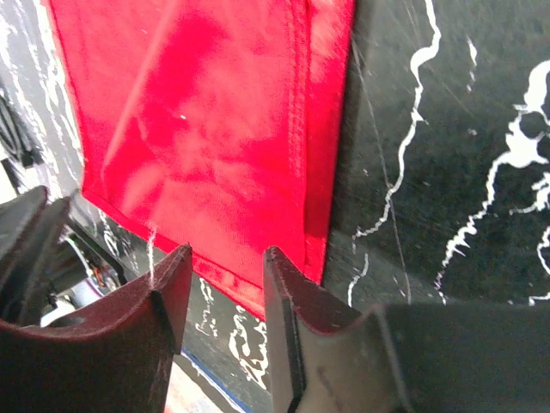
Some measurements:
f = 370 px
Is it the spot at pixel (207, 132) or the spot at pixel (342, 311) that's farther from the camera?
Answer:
spot at pixel (207, 132)
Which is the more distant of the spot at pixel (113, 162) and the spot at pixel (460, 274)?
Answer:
spot at pixel (113, 162)
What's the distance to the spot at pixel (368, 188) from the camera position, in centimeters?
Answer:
14.2
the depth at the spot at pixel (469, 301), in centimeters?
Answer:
13.6
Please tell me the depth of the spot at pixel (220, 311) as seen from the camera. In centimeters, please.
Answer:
28.3
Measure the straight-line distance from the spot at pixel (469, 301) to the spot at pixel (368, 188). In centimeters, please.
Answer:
5.3
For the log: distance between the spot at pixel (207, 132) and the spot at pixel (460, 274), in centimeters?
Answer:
12.6
